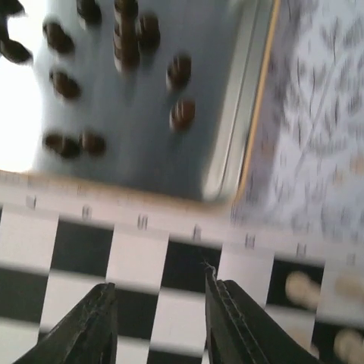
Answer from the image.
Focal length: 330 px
Tell me how far the end effector's fingertips are from the board at x=82, y=246. Reply in plain English. -> About 132 millimeters straight-line.
